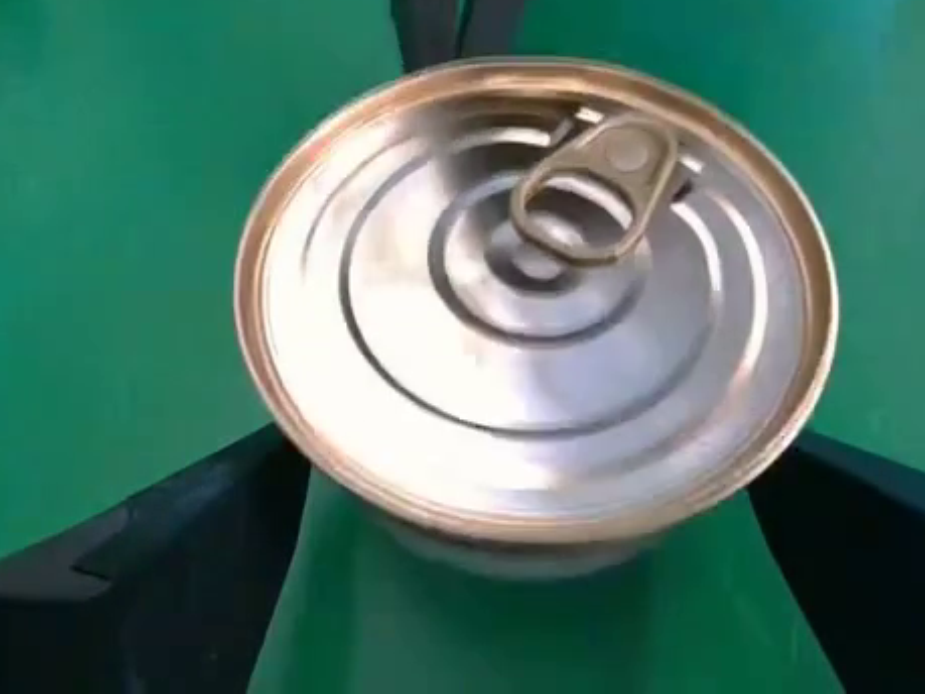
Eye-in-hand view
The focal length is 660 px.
Input: Shift needed to aim at the tin near (533, 289), excluding any forward motion? In mm, please. A rough figure will do.
Output: 2 mm left and 30 mm up, roughly.
